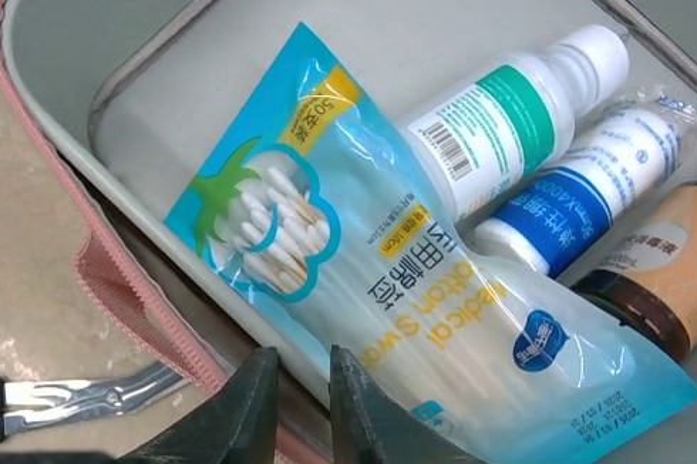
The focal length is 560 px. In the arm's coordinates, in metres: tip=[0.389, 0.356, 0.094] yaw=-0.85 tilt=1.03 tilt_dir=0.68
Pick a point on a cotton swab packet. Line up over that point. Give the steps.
Cotton swab packet: pixel (310, 209)
Going straight down, the gripper lands at: (301, 361)
Offset right in the image ≈ 0.006 m
Offset up in the image ≈ 0.054 m
Image right, in the arm's axes = (cos(yaw), sin(yaw)) = (cos(-0.85), sin(-0.85)) = (0.660, -0.751)
Image up, in the arm's axes = (-sin(yaw), cos(yaw)) = (0.751, 0.660)
Move = offset right × image right + offset up × image up = 0.006 × (0.660, -0.751) + 0.054 × (0.751, 0.660) = (0.045, 0.031) m
Target = tip + move = (0.389, 0.356) + (0.045, 0.031) = (0.434, 0.387) m
Length of the move = √(0.045² + 0.031²) = 0.055 m
Lined up before moving (within 0.02 m)? 0.055 ≥ 0.02, so no
